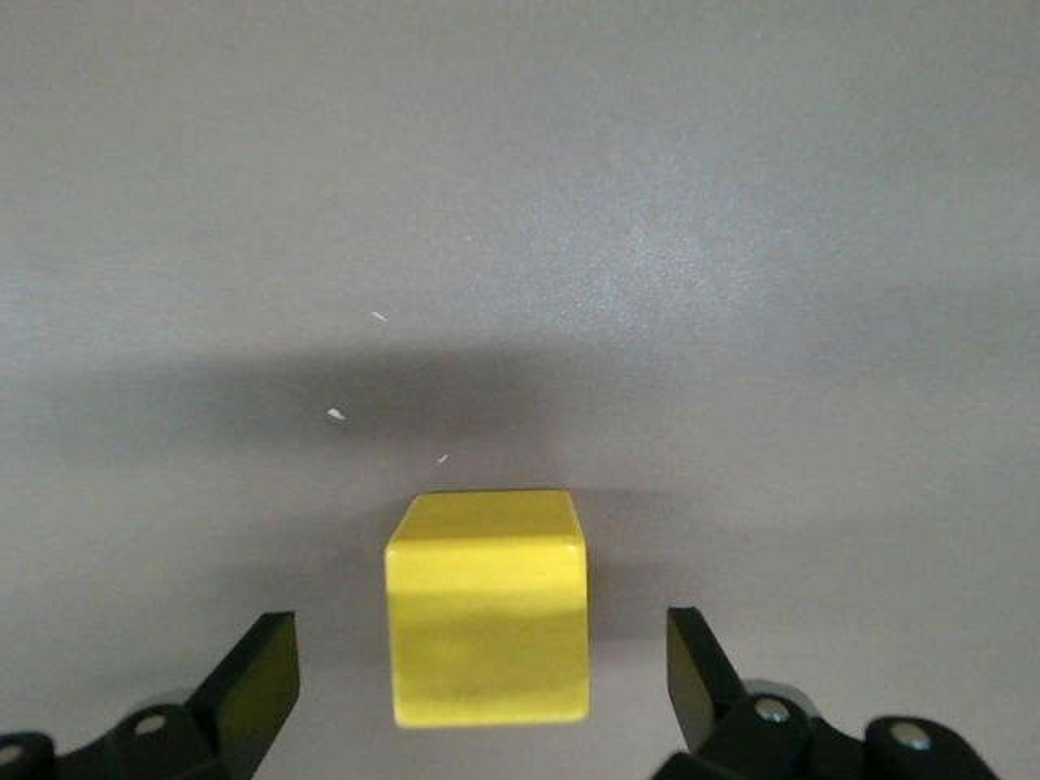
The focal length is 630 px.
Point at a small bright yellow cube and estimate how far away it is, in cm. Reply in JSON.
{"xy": [485, 567], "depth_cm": 15.0}
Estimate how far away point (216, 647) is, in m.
0.21
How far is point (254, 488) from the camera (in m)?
0.20
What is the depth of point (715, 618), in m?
0.21
